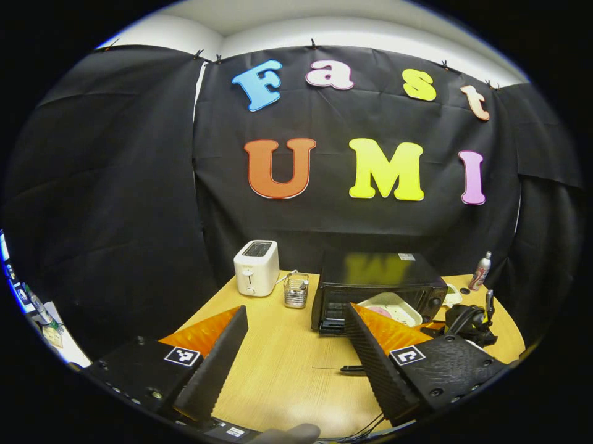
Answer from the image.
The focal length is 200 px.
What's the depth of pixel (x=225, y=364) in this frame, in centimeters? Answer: Its depth is about 7.7 centimeters.
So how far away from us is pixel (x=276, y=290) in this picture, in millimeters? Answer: That's 639 millimeters.
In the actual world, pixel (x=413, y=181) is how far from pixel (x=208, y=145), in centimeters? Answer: roughly 91.3 centimeters
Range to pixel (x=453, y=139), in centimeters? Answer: 61.3 centimeters or so.
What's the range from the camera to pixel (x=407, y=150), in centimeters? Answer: I'd estimate 68.9 centimeters.
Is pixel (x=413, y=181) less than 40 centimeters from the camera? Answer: No.
